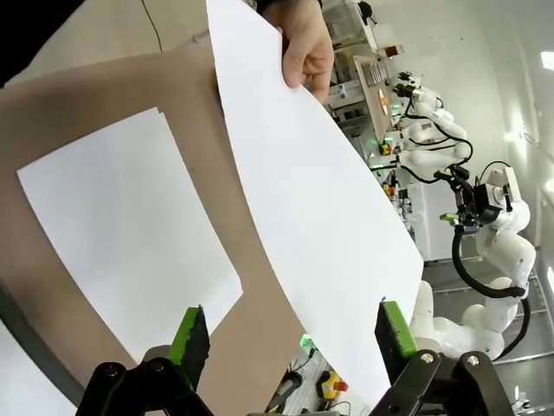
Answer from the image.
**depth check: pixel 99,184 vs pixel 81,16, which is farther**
pixel 81,16

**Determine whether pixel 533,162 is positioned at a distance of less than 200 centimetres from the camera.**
no

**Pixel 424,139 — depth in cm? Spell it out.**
two hundred sixty-seven centimetres

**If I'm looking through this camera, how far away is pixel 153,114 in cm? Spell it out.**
thirty-seven centimetres

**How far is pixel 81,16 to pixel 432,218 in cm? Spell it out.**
two hundred fifty-seven centimetres

